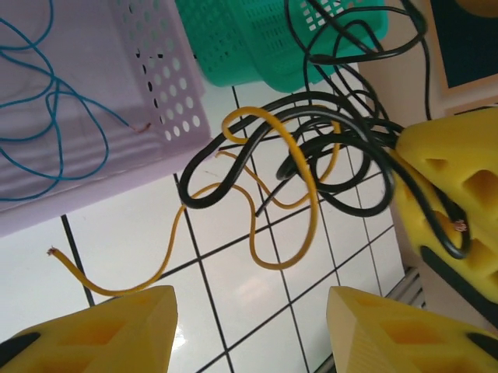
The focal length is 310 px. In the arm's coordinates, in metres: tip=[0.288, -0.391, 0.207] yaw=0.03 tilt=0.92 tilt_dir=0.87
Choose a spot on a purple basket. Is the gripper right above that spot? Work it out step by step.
Purple basket: pixel (156, 93)
Spot straight below the gripper: (87, 263)
Error right in the image ≈ 0.034 m
Error up in the image ≈ 0.140 m
Image right, in the arm's axes = (cos(yaw), sin(yaw)) = (cos(0.03), sin(0.03)) = (1.000, 0.030)
Image up, in the arm's axes = (-sin(yaw), cos(yaw)) = (-0.030, 1.000)
Move = error right × image right + error up × image up = 0.034 × (1.000, 0.030) + 0.140 × (-0.030, 1.000) = (0.030, 0.141) m
Target = tip + move = (0.288, -0.391) + (0.030, 0.141) = (0.318, -0.250) m
Distance to move = √(0.030² + 0.141²) = 0.144 m
Lined up (within 0.02 m)? 0.144 ≥ 0.02, so no
